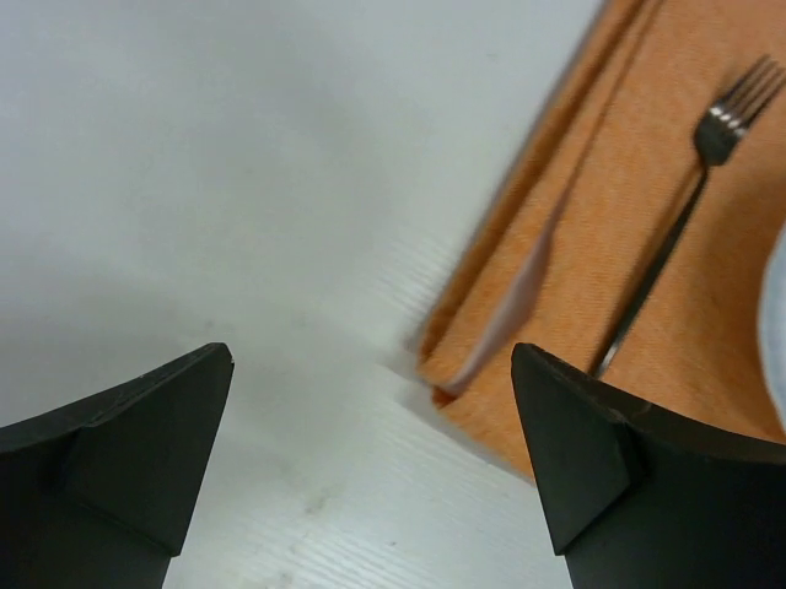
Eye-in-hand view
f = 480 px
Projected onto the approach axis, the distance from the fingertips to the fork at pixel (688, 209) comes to 117mm.
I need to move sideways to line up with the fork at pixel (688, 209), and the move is 163mm right.
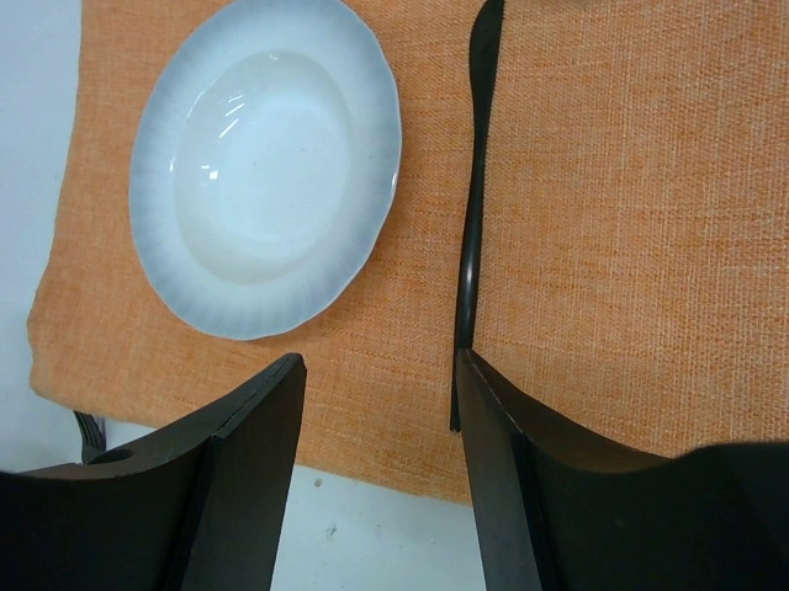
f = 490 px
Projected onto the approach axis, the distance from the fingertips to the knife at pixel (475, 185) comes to 108mm.
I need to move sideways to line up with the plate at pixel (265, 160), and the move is 70mm left.
